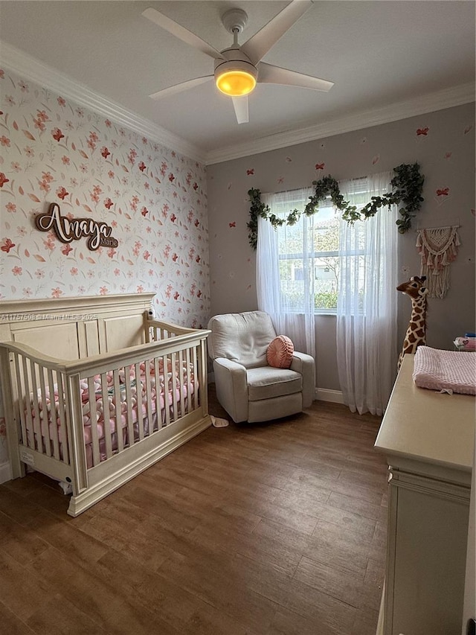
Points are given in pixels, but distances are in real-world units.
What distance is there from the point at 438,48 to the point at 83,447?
323cm

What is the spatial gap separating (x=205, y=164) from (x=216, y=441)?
3003 millimetres

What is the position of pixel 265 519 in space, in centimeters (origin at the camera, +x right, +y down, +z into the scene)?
(14, 106, 174)

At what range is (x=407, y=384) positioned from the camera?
121cm

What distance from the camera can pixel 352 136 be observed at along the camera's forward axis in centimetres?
302

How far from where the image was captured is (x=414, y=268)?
2867mm

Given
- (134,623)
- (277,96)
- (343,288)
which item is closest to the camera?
(134,623)

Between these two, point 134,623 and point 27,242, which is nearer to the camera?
point 134,623

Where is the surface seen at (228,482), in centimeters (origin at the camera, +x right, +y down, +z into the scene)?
(-6, 103, 205)

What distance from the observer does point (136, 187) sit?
2.99 m

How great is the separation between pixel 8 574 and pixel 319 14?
10.2ft

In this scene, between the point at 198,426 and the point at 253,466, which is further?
the point at 198,426

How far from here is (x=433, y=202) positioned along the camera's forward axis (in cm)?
276

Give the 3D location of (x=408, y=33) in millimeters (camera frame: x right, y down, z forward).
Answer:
(1002, -1664, 1935)

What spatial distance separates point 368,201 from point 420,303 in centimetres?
105

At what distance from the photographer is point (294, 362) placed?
302 centimetres

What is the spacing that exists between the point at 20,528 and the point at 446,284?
10.9 ft

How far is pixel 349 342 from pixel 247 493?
174cm

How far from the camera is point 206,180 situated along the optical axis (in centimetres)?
384

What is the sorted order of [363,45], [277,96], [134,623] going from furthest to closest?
1. [277,96]
2. [363,45]
3. [134,623]

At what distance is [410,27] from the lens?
1880 millimetres

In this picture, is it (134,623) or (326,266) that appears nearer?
(134,623)

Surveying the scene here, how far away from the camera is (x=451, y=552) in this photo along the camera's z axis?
789 millimetres
